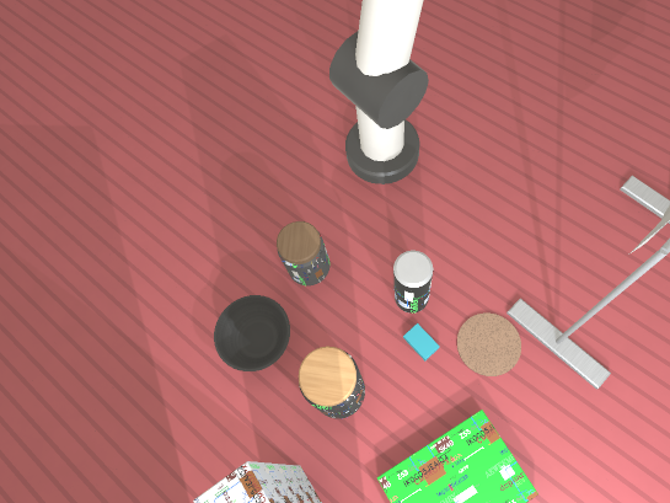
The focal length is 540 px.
<question>Please estimate how far the bowl seen at (252, 333) lies from the jar seen at (332, 381).</question>
<answer>~8.7 inches</answer>
<question>does the camera sit more than 26 inches from the spot at pixel (569, 237)</question>
<answer>yes</answer>
<question>What's the spatial distance between the coaster seen at (488, 344) and the spot at pixel (507, 319)?</question>
<answer>~2.0 inches</answer>
<question>The spot at pixel (536, 236) is it farther from camera than the jar seen at (332, 381)?</question>
<answer>yes</answer>
<question>Which is further into the scene, the spot at pixel (507, 319) or the spot at pixel (350, 375)?</question>
<answer>the spot at pixel (507, 319)</answer>
<question>Camera-to-bowl seen at (252, 333) range?</question>
<answer>~33.6 inches</answer>
<question>From this vantage point, how far off is the spot at pixel (545, 178)?</question>
<answer>~35.4 inches</answer>
<question>Give me the range from the camera to the coaster seen at (488, 344).</question>
<answer>~31.7 inches</answer>
